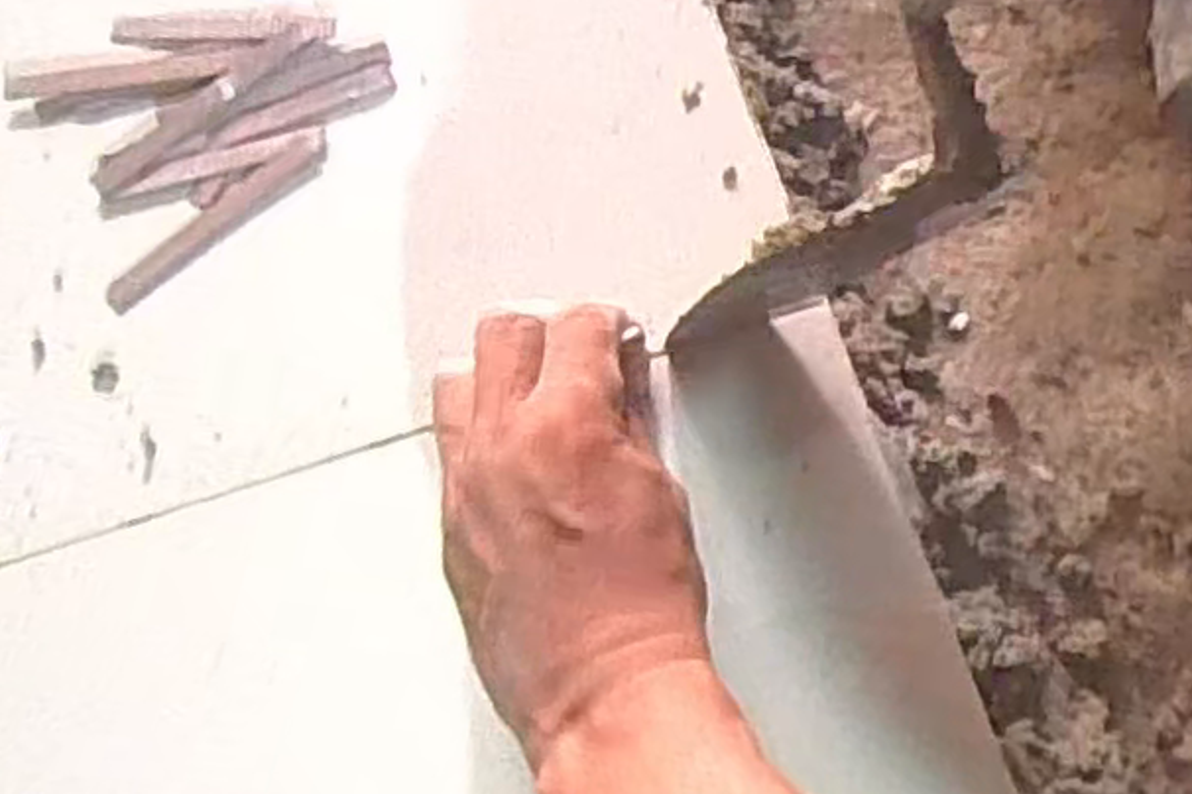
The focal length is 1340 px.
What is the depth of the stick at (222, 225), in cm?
46.5
